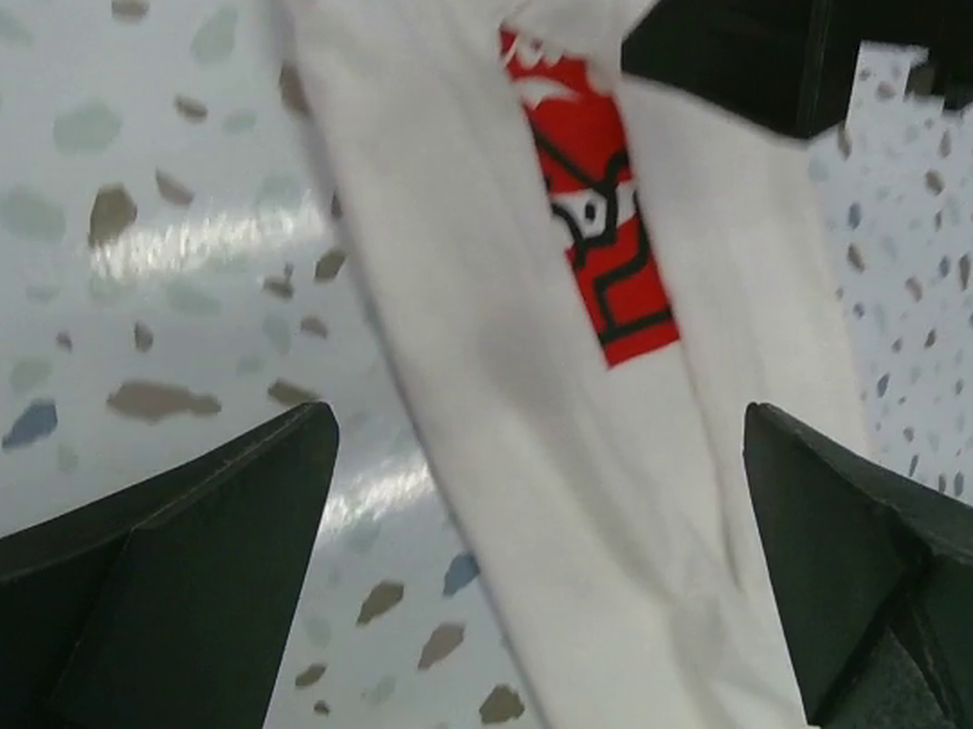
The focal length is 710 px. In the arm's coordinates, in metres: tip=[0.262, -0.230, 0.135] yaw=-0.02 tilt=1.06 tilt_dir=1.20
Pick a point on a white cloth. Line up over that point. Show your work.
White cloth: pixel (638, 629)
Spot straight below the gripper: (366, 405)
Error right in the image ≈ 0.125 m
Error up in the image ≈ -0.101 m
Image right, in the arm's axes = (cos(yaw), sin(yaw)) = (cos(-0.02), sin(-0.02)) = (1.000, -0.020)
Image up, in the arm's axes = (-sin(yaw), cos(yaw)) = (0.020, 1.000)
Move = error right · image right + error up · image up = 0.125 · (1.000, -0.020) + (-0.101) · (0.020, 1.000) = (0.123, -0.104) m
Target = tip + move = (0.262, -0.230) + (0.123, -0.104) = (0.385, -0.334) m
Length of the move = √(0.123² + (-0.104)²) = 0.161 m
Lined up already (within 0.02 m)? 0.161 ≥ 0.02, so no
